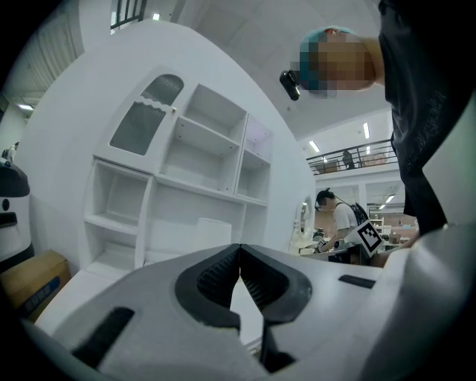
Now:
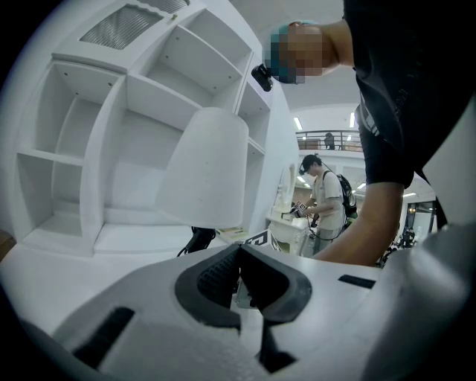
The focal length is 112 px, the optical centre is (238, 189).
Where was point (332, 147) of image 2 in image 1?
[351, 166]
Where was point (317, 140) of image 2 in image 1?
[335, 161]
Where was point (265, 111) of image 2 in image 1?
[266, 166]
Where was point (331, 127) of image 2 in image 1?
[347, 144]
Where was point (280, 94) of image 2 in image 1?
[284, 133]
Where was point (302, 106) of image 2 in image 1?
[315, 129]
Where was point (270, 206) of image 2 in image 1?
[287, 243]
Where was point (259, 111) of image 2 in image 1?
[261, 166]
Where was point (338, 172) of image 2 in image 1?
[362, 191]
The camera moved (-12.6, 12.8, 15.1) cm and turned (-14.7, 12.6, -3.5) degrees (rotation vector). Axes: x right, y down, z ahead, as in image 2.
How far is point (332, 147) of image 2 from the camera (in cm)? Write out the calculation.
Match in image 1: (351, 166)
Lens distortion: too large to triangulate
Depth by eye ≈ 341.9 cm
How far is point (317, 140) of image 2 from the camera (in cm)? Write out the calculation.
Match in image 1: (335, 161)
Lens distortion: too large to triangulate
Depth by eye ≈ 381.3 cm
